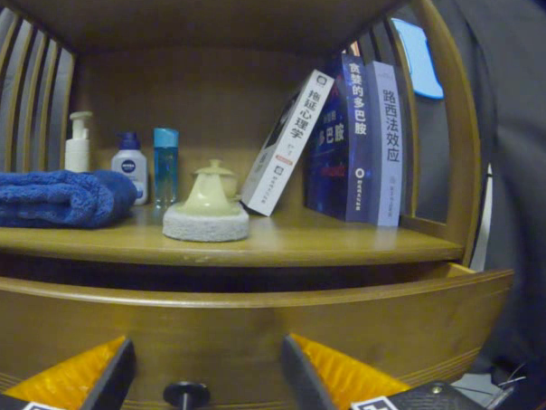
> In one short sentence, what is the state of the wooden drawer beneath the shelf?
The drawer is partly open.
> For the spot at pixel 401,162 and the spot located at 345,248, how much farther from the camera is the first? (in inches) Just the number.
4.8
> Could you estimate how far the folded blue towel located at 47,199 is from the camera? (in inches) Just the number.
8.5
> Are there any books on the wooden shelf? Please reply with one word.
Yes
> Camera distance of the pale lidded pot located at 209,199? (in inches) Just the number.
9.3
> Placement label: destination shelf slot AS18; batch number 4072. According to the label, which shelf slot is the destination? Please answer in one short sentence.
The destination is shelf slot AS18.
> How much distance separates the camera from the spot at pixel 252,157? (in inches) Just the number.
21.6
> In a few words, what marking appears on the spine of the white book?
Dark Chinese characters
